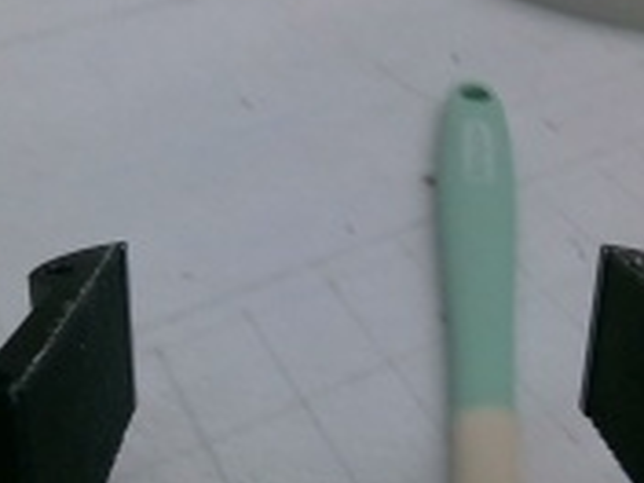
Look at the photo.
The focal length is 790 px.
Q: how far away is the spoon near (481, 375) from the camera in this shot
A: 15.3cm
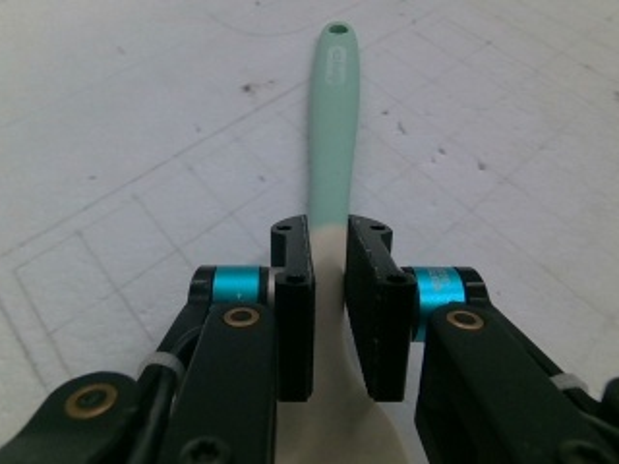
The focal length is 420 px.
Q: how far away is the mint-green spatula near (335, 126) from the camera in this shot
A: 14.0cm
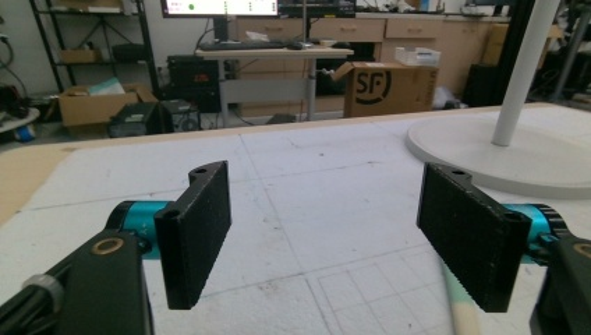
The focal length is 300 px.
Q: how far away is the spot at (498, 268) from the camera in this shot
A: 6.7cm
